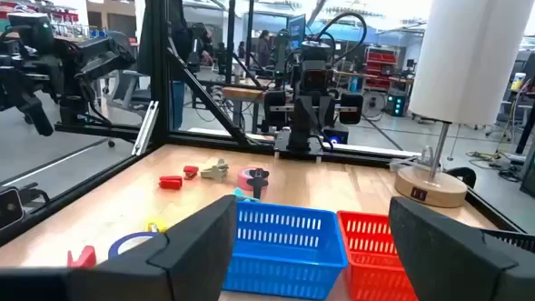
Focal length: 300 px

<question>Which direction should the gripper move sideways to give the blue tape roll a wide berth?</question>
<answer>right</answer>
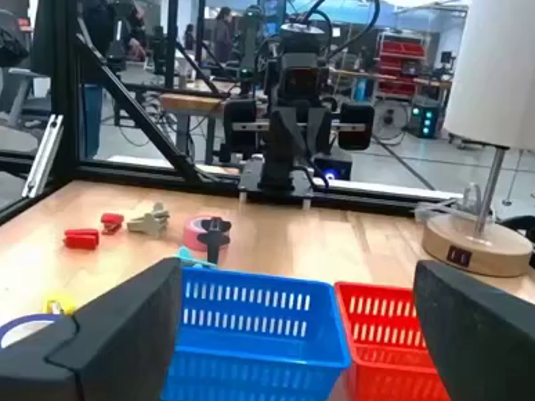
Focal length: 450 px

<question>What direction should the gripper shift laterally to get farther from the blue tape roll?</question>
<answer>right</answer>
